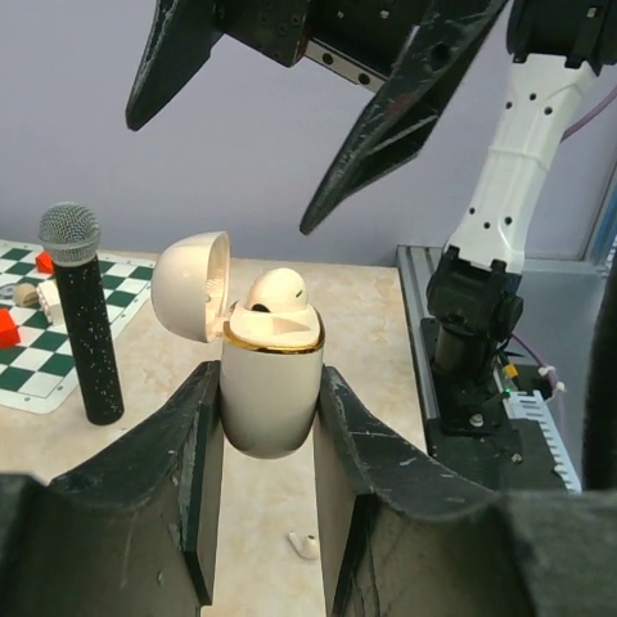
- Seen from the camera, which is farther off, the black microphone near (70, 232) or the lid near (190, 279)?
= black microphone
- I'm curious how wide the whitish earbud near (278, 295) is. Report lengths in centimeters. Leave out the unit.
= 1.2
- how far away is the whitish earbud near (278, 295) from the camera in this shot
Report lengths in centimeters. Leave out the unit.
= 12.1
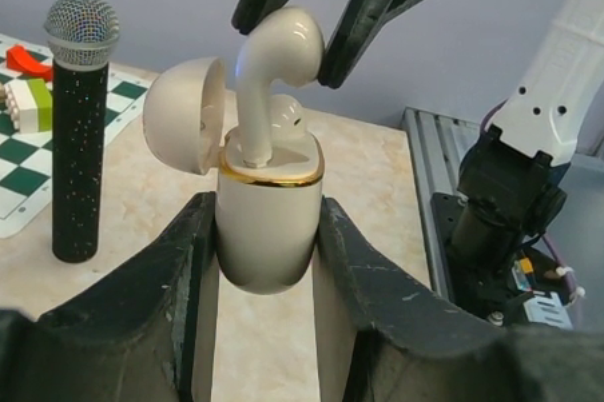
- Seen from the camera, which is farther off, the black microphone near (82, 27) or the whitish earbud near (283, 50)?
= black microphone
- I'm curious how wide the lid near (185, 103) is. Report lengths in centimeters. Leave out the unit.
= 1.6
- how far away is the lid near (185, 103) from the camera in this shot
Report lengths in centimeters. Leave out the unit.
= 11.2
